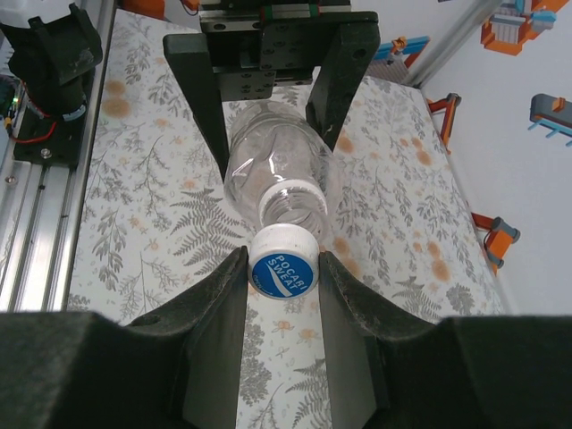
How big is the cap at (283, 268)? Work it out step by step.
True size ≈ 3.1 cm
Edge pixels: (283, 223), (283, 298)
Size in pixels = 298 − 223 = 75 px
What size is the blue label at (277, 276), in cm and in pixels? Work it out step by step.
True size ≈ 2.4 cm
Edge pixels: (252, 276), (313, 276)
Size in pixels = 313 − 252 = 61 px
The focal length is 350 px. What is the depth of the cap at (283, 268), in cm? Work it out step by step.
Distance = focal length × true size ÷ size in pixels = 350 × 3.1 ÷ 75 = 14.5 cm
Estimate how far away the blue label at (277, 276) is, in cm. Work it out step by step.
Distance = focal length × true size ÷ size in pixels = 350 × 2.4 ÷ 61 = 13.8 cm
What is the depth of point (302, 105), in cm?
69.6
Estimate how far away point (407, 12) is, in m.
0.778
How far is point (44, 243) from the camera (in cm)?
40.9
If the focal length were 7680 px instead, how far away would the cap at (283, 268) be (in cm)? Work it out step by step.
Distance = focal length × true size ÷ size in pixels = 7680 × 3.1 ÷ 75 = 317.4 cm
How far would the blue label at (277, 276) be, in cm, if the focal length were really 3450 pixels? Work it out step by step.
Distance = focal length × true size ÷ size in pixels = 3450 × 2.4 ÷ 61 = 135.7 cm
